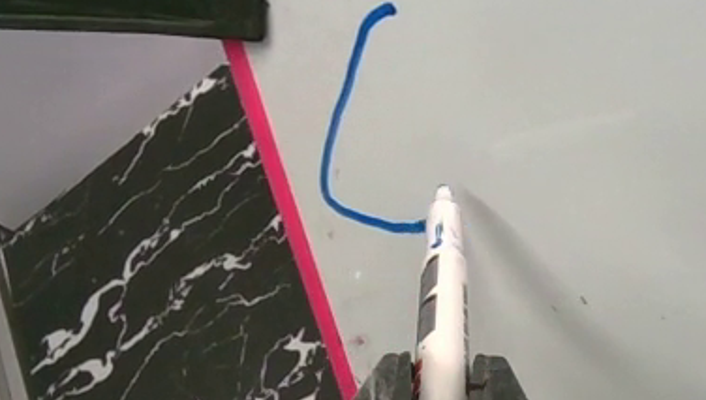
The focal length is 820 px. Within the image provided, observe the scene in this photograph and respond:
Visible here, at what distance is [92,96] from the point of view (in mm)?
633

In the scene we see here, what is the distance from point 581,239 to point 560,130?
28mm

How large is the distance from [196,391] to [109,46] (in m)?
0.283

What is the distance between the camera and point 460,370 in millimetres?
130

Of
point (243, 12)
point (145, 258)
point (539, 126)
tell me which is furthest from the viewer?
point (145, 258)

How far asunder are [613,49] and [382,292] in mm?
97

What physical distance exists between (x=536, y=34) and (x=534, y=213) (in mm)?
44

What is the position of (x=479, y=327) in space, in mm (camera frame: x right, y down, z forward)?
(36, 36, 223)

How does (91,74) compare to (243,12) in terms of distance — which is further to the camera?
(91,74)

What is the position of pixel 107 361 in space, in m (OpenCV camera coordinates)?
(-0.140, 0.095, 0.495)

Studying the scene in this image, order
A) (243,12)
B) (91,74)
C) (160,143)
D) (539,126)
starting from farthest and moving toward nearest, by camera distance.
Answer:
(91,74) > (160,143) > (243,12) > (539,126)

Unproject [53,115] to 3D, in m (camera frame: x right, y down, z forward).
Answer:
(-0.210, -0.058, 0.631)

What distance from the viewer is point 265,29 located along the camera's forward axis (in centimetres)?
22.1

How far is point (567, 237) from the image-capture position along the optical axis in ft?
0.656

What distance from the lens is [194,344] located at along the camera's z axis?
18.41 inches

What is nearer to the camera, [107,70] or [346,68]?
[346,68]

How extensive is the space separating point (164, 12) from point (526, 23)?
0.091 metres

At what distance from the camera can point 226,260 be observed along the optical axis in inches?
19.29

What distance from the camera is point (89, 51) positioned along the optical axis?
0.615 meters

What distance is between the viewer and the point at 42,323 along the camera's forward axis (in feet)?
1.785

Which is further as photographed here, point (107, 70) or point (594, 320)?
point (107, 70)

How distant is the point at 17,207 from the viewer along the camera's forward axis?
0.643m

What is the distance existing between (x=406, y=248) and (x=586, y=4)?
0.273ft
